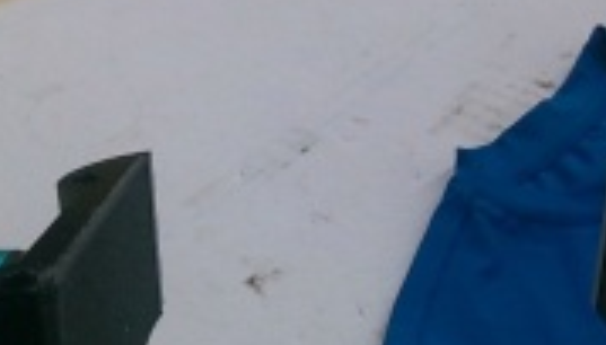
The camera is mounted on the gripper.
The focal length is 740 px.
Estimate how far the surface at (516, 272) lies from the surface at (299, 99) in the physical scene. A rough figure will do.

Roughly 13cm in a straight line.

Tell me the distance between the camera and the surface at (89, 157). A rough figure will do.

It's about 31cm away.

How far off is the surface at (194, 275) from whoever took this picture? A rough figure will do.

26cm or so.

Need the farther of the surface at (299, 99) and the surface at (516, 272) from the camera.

The surface at (299, 99), it's more distant.

